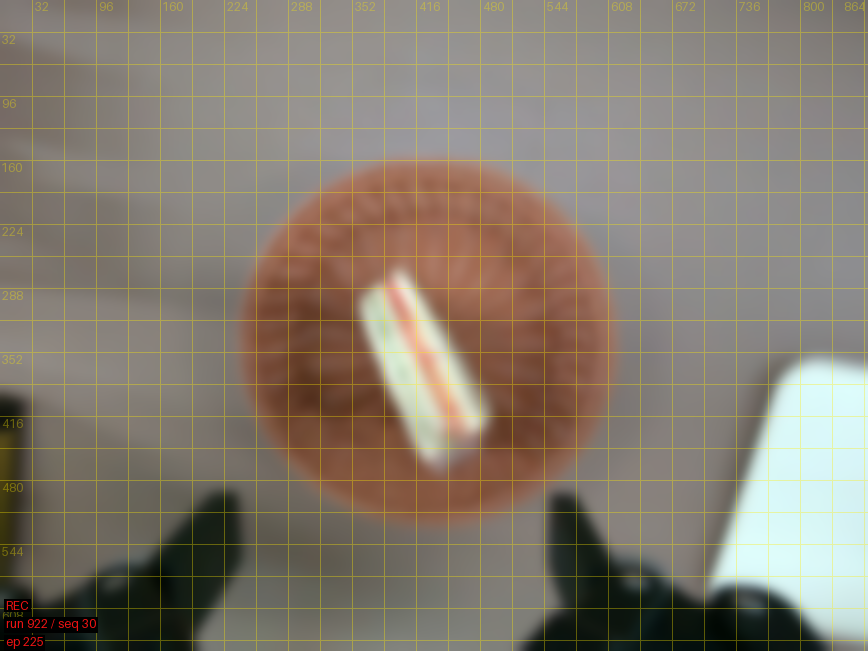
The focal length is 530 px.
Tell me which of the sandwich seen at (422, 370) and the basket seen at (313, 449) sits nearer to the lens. the sandwich
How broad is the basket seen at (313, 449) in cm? 29.1 cm
